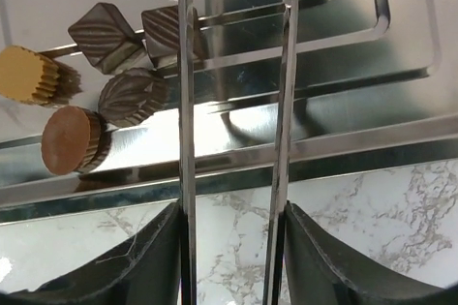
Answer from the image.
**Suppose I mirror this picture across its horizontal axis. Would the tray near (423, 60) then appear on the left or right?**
right

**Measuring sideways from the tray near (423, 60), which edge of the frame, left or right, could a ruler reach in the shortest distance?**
right

